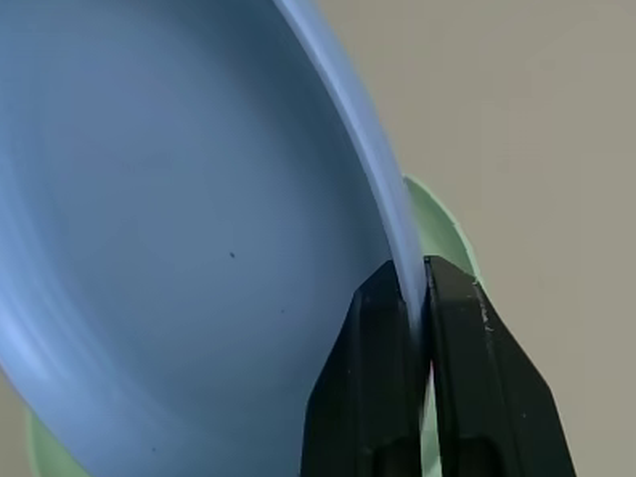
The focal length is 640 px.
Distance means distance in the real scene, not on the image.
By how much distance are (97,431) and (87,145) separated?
86mm

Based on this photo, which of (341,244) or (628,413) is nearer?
(341,244)

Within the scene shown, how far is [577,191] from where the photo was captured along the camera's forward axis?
26.0cm

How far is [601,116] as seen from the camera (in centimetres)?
27.8

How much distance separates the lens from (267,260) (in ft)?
0.519

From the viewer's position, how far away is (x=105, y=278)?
0.197m

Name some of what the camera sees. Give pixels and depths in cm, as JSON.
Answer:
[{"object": "blue plate", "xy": [137, 201], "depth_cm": 17.8}]

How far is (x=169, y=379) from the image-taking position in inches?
7.69

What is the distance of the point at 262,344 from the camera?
169 mm

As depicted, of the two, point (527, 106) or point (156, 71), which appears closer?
point (156, 71)

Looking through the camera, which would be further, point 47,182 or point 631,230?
point 631,230

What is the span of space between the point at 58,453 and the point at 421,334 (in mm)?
206

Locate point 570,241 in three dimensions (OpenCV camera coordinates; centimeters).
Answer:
(10.2, 0.1, 24.8)

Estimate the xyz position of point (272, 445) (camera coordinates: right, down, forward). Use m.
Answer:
(-0.012, 0.057, 0.173)

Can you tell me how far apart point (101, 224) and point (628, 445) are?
18.2 centimetres

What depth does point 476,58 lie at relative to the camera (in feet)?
1.064

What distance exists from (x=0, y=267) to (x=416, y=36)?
0.243 m

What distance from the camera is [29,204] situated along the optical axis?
199 millimetres
